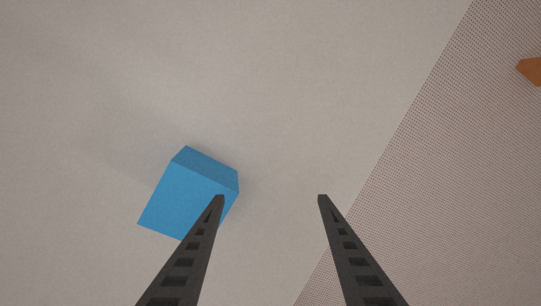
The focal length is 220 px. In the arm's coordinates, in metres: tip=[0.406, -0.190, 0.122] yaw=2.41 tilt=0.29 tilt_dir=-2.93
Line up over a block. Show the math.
Block: at (188, 192)
Going straight down, the gripper lands at: (256, 162)
Offset right in the image ~ -0.046 m
Offset up in the image ~ -0.004 m
Image right, in the arm's axes = (cos(yaw), sin(yaw)) = (cos(2.41), sin(2.41)) = (-0.744, 0.668)
Image up, in the arm's axes = (-sin(yaw), cos(yaw)) = (-0.668, -0.744)
Move = offset right * image right + offset up * image up = -0.046 * (-0.744, 0.668) + (-0.004) * (-0.668, -0.744) = (0.037, -0.028) m
Target = tip + move = (0.406, -0.190) + (0.037, -0.028) = (0.443, -0.218) m
Distance to move = sqrt(0.037**2 + (-0.028)**2) = 0.046 m
Lined up before moving (within 0.02 m)? 0.046 >= 0.02, so no
